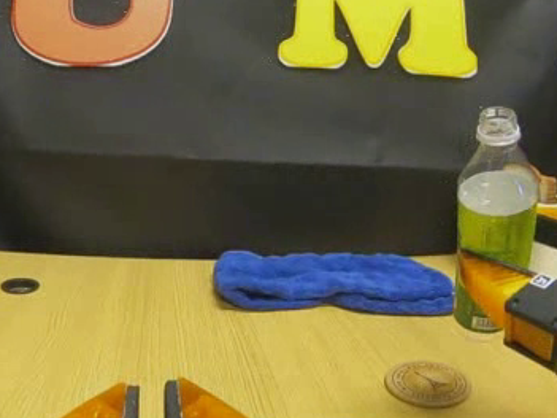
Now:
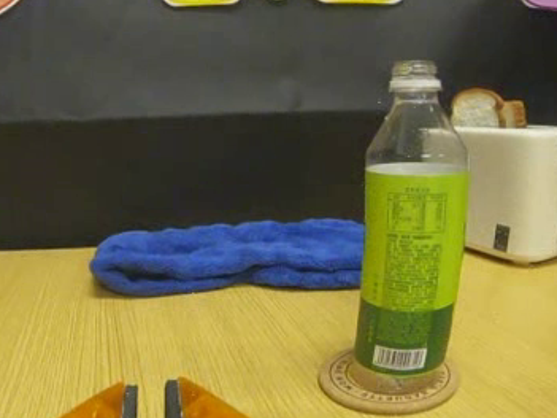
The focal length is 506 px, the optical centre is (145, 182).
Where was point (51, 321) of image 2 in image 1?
[194, 331]
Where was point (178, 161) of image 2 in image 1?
[280, 198]
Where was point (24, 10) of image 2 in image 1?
[159, 55]
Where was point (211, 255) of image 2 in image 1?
[307, 281]
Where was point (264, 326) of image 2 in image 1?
[348, 343]
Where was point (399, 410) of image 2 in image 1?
[431, 407]
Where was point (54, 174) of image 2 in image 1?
[178, 200]
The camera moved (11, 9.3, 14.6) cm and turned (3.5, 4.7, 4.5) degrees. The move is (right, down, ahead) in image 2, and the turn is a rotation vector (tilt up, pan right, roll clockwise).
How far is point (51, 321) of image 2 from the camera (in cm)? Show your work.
Same point in image 1: (194, 331)
Lens distortion: too large to triangulate
Estimated depth ≈ 41.3 cm
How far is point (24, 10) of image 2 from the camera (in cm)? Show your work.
Same point in image 1: (159, 55)
Lens distortion: too large to triangulate
Estimated depth ≈ 64.4 cm
